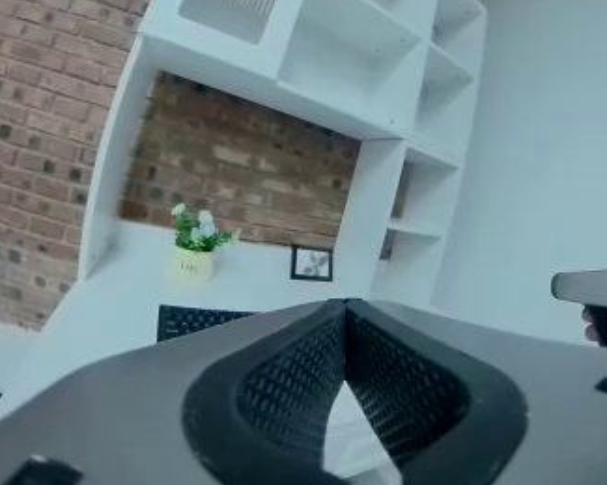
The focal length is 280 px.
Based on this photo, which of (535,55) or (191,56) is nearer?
(191,56)

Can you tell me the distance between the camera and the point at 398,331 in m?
0.091

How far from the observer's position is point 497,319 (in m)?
0.986

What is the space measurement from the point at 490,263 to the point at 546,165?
455mm

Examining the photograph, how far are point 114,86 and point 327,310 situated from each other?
90.5 centimetres

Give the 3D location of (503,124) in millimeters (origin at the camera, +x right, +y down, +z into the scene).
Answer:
(871, -472, 964)

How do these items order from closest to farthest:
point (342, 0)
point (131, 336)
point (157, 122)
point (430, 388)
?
point (430, 388) → point (131, 336) → point (342, 0) → point (157, 122)

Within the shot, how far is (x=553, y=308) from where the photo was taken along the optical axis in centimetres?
79.7

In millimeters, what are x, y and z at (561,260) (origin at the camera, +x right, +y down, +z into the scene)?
(881, 122, 778)

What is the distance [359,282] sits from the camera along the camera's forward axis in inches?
33.85

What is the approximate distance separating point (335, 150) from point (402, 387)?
3.186 feet

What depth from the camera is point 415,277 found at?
100.0cm

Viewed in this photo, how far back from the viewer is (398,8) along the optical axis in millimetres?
743

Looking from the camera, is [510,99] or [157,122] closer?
[157,122]

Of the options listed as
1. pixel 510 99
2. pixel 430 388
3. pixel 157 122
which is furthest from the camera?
pixel 510 99

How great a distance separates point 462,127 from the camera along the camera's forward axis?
82.3 cm

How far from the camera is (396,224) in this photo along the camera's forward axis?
0.812 m

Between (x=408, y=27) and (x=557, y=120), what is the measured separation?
72.2 centimetres

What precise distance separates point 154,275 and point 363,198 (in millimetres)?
630

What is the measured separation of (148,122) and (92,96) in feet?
0.609

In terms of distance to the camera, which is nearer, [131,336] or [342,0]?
[131,336]

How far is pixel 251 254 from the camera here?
35.14 inches

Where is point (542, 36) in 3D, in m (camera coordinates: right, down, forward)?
(1.046, -0.832, 0.738)
